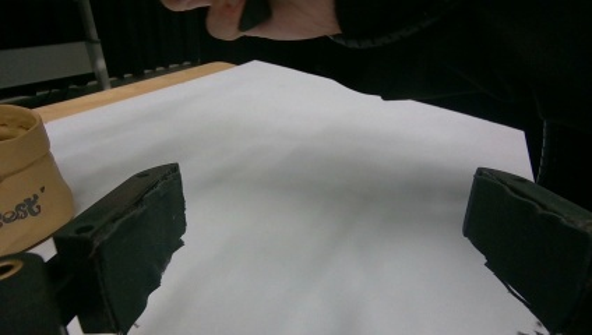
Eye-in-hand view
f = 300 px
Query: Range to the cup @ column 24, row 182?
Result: 183 mm
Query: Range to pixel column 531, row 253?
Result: 70 mm
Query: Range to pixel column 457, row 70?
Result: 187 mm
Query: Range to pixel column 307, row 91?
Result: 510 mm
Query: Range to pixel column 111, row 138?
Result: 325 mm
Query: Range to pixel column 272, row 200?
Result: 267 mm
